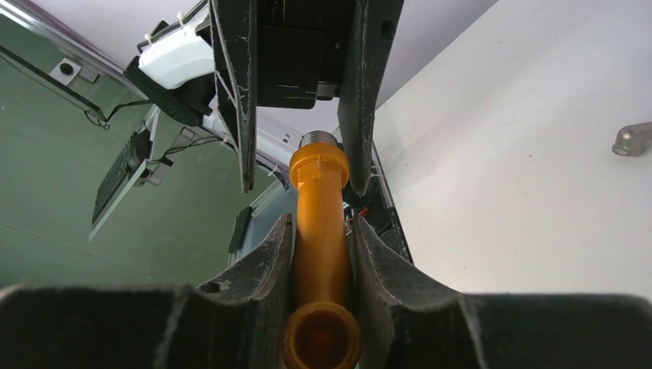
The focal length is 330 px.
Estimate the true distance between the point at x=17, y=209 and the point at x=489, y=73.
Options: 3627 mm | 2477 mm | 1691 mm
1691 mm
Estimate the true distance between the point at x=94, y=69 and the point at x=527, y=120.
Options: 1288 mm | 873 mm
873 mm
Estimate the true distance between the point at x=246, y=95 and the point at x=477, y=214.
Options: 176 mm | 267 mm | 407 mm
407 mm
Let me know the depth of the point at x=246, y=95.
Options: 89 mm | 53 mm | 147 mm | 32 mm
147 mm
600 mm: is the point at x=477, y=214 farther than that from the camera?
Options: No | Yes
No
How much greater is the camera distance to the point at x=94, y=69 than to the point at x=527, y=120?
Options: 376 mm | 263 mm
263 mm
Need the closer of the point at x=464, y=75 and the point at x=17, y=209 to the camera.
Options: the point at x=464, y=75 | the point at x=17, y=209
the point at x=464, y=75
